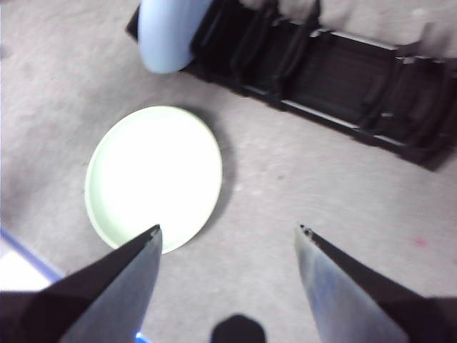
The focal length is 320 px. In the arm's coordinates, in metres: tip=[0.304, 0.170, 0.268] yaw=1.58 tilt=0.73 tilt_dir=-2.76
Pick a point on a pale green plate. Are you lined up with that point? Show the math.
Pale green plate: pixel (154, 169)
Spot straight below the gripper: (299, 256)
Offset right in the picture: about -0.193 m
Offset up in the picture: about 0.117 m
Picture right, in the arm's axes = (cos(yaw), sin(yaw)) = (cos(1.58), sin(1.58)) = (-0.009, 1.000)
Picture up, in the arm's axes = (-sin(yaw), cos(yaw)) = (-1.000, -0.009)
Move = offset right * picture right + offset up * picture up = -0.193 * (-0.009, 1.000) + 0.117 * (-1.000, -0.009) = (-0.115, -0.194) m
New position = tip + move = (0.304, 0.170) + (-0.115, -0.194) = (0.189, -0.024) m
Distance to move = sqrt((-0.115)^2 + (-0.194)^2) = 0.226 m
Lined up (within 0.02 m)? 0.226 >= 0.02, so no
